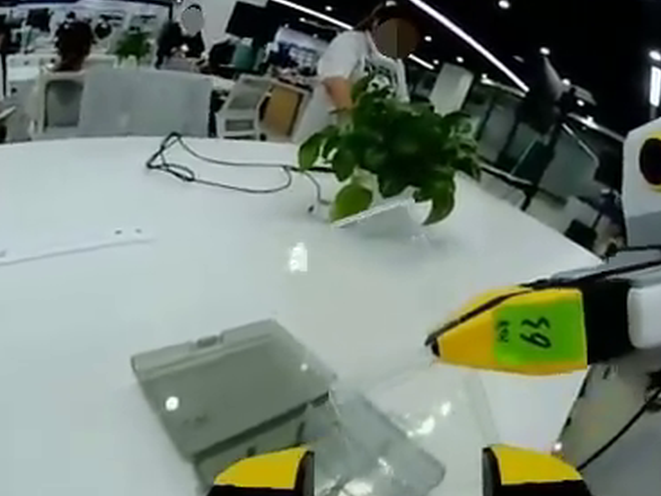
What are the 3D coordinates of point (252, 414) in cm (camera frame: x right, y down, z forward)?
(-6.8, 13.3, 28.4)

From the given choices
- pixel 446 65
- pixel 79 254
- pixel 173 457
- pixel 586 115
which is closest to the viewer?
pixel 173 457

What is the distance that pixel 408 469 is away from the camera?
273 mm

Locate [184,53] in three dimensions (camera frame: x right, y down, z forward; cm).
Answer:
(-154.4, -196.8, 327.6)

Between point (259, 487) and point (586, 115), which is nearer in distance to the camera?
point (259, 487)

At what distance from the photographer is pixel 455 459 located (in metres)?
0.32

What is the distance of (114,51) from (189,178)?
261.8 centimetres

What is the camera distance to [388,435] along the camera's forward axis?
28.9 cm

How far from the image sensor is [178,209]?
2.117ft

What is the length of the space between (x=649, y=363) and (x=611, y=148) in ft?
18.90

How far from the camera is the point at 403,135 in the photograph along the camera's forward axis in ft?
2.18

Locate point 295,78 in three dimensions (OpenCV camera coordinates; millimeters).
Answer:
(-587, -2496, 5197)

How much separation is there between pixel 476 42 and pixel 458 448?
18.788ft

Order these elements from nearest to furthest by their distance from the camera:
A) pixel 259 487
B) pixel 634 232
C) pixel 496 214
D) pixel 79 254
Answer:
1. pixel 259 487
2. pixel 634 232
3. pixel 79 254
4. pixel 496 214

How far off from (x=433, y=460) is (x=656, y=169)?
0.843ft

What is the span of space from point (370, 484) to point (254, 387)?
0.13 m

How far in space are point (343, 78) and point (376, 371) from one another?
51.04 inches

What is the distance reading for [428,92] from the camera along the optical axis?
17.571 ft

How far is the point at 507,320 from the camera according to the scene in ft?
0.34

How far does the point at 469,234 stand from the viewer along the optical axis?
1.02 meters

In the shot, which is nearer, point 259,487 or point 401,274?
point 259,487

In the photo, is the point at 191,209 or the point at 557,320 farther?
the point at 191,209

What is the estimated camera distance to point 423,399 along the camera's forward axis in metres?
0.39
